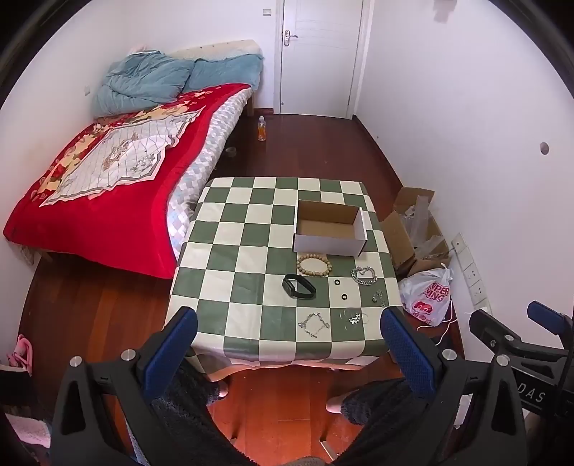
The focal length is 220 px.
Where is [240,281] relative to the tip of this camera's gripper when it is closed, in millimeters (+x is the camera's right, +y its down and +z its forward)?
(-115, 57, 386)

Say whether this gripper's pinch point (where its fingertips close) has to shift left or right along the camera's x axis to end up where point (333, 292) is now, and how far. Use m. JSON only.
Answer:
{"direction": "right", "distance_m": 0.108}

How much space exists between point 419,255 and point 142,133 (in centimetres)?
173.2

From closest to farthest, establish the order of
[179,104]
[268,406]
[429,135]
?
[268,406]
[429,135]
[179,104]

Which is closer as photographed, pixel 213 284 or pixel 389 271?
pixel 213 284

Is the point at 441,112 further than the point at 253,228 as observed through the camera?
Yes

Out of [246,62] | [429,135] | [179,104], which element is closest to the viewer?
[429,135]

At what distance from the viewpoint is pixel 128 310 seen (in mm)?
859

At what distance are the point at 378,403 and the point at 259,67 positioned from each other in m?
2.519

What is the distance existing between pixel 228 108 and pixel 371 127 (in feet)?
4.684

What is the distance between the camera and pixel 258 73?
167.6 cm

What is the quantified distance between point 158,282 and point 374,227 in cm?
101.3

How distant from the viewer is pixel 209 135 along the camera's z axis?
0.959m

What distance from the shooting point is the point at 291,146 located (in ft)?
5.886

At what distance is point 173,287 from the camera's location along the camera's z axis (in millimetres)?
490

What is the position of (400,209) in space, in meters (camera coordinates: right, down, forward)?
(0.619, -0.188, 1.103)

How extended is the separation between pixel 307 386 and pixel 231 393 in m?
0.301

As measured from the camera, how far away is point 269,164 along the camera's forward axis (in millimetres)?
1597

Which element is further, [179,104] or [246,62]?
[246,62]

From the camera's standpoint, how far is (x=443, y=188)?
957 millimetres

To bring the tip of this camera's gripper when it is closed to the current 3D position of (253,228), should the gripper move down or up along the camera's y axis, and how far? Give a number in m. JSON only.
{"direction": "up", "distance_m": 0.075}

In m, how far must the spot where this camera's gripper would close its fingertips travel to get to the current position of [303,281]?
0.381

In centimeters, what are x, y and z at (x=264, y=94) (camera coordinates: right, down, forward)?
(-28.0, -169.7, 209.8)

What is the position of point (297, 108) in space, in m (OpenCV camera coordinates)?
(0.101, -1.591, 2.254)

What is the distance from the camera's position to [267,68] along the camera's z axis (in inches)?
71.80

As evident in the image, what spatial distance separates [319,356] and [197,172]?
75.3cm

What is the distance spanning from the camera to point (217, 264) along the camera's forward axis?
21.21 inches
